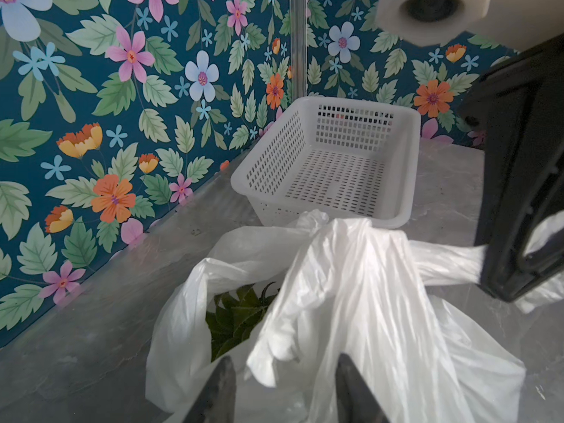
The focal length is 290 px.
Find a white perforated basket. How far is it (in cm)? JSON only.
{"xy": [332, 159], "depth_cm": 67.7}
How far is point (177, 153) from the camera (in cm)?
55.9
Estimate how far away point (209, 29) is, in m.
0.539
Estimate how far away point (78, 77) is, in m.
0.385
